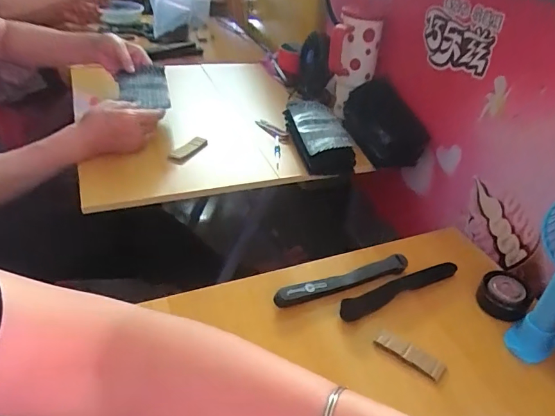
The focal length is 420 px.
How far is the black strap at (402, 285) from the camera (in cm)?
56.5
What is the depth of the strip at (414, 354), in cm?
49.0
